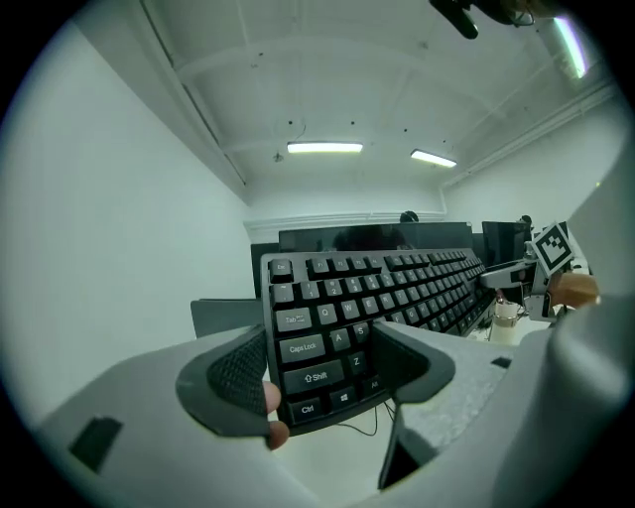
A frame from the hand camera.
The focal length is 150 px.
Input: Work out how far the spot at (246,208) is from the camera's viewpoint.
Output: 3.12 metres.
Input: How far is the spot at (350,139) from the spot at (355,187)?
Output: They're about 1.20 metres apart.
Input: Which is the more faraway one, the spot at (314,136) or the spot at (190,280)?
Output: I think the spot at (314,136).
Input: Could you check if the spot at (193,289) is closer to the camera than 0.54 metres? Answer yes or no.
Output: no
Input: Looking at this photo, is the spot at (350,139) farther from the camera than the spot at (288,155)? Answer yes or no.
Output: no
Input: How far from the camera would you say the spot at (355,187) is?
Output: Close to 3.43 metres.
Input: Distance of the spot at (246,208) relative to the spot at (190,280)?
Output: Estimated: 2.27 metres.
